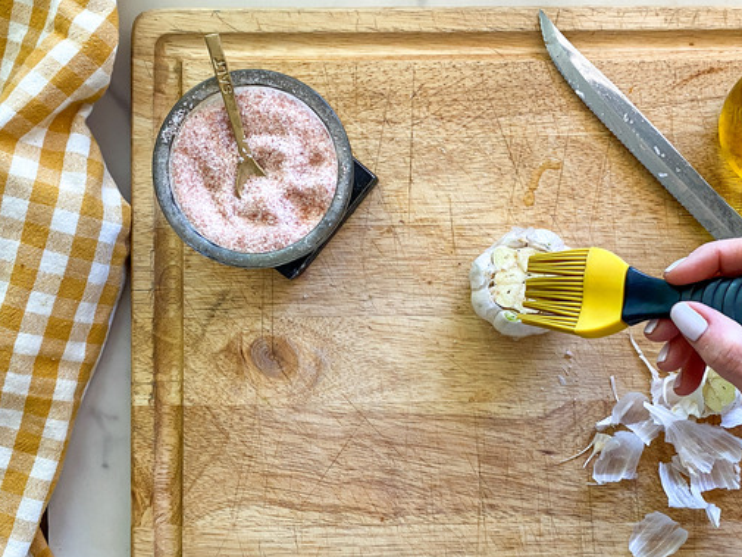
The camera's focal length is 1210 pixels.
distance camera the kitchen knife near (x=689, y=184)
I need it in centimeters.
67.8 cm
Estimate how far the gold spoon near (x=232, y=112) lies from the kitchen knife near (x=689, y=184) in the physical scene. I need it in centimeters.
25.5 cm
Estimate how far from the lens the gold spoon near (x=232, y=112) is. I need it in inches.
24.8 in
